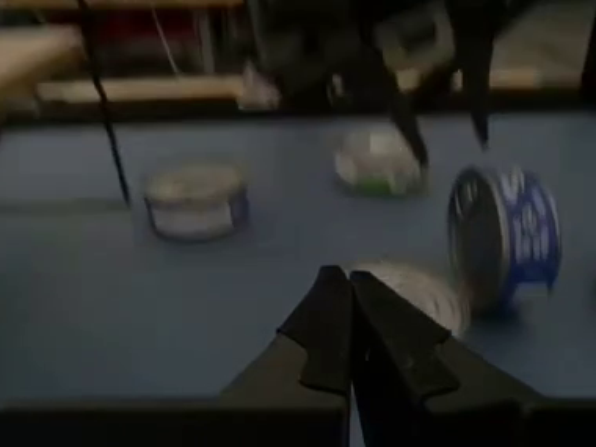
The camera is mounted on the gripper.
Question: How far is it from the surface at (483, 63) over to the surface at (47, 436), in centimeters?
Answer: Roughly 27.5 centimeters.

Question: How far is it from the surface at (130, 350) over to the surface at (439, 98), in centimeters?
Answer: Roughly 47.2 centimeters.

Question: How far is it from the surface at (60, 225) over to the surface at (201, 171), in centimeters?
Answer: Roughly 12.2 centimeters.

Question: Does the surface at (3, 348) fall at a range of less than 20 centimeters from the camera? Yes or no?
Answer: no

Question: Of the surface at (60, 225) and the surface at (130, 350), which one is farther from the camera?
Answer: It would be the surface at (60, 225).

Question: Compute the depth of the surface at (47, 436) in camera coordinates. Use centimeters.
Answer: I'd say 3.6 centimeters.

Question: quick q: the surface at (439, 98) farther from cam than the surface at (483, 63)? Yes or no?
Answer: yes

